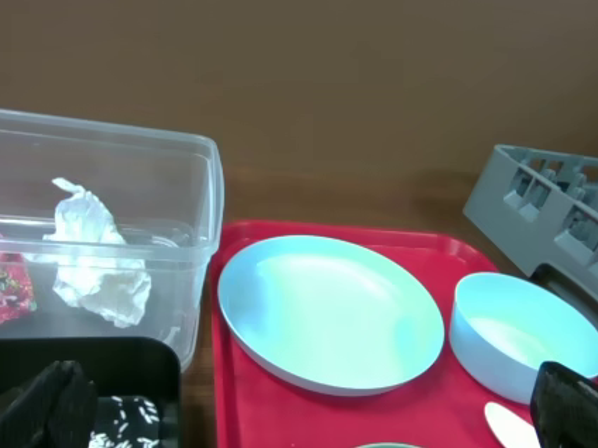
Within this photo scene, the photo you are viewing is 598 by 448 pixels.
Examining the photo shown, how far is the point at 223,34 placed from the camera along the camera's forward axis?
0.541 meters

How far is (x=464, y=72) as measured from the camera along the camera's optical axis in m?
0.614

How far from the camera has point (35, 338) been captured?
0.858ft

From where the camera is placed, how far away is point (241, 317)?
0.358 metres

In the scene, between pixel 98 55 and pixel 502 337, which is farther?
pixel 98 55

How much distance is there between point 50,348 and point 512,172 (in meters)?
0.515

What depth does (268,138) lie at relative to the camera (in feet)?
2.015

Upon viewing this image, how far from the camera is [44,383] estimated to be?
82 millimetres

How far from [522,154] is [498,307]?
286 mm

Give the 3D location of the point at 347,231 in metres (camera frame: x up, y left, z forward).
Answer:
(-0.008, -0.053, 0.496)

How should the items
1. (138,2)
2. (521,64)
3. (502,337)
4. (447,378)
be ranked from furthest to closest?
(521,64)
(138,2)
(502,337)
(447,378)

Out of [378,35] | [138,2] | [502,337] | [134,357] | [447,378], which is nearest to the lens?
[134,357]

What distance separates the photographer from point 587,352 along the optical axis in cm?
34.6

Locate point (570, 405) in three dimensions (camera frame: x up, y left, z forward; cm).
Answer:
(-3.2, -4.8, 7.9)

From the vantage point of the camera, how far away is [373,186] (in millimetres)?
649

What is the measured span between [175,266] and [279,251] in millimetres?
185

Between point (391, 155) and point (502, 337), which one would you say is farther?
point (391, 155)

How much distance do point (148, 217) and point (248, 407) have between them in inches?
8.53

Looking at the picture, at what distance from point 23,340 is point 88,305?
0.038 metres

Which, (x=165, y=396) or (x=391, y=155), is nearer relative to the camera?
(x=165, y=396)

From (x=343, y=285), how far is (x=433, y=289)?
9.7 cm

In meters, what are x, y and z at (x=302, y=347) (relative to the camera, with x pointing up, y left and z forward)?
(-0.093, -0.003, 0.344)

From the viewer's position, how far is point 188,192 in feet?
1.390
